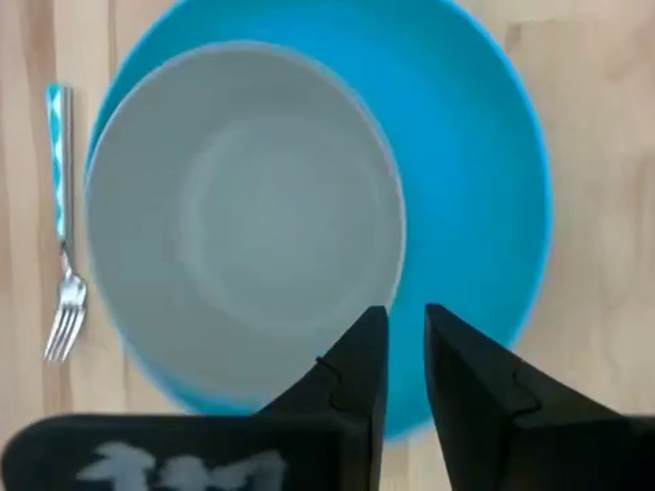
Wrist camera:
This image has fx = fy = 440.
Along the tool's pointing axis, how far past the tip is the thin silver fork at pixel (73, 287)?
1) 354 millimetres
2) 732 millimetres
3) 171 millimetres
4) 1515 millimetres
3) 171 millimetres
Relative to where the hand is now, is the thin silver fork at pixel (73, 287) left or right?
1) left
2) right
1) left
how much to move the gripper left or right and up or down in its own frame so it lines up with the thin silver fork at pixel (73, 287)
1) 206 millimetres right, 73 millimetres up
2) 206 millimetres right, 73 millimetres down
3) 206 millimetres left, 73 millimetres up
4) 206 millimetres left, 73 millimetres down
4) 206 millimetres left, 73 millimetres down
